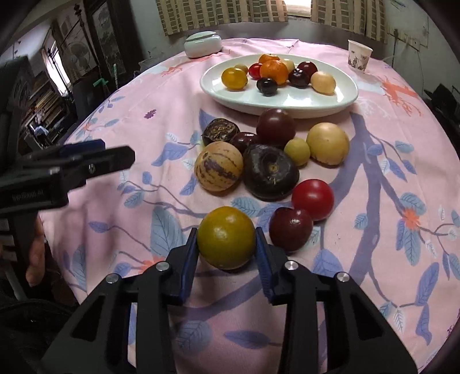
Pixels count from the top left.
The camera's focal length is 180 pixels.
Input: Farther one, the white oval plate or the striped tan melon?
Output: I'd go with the white oval plate.
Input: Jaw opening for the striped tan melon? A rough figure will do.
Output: About 4 cm across.
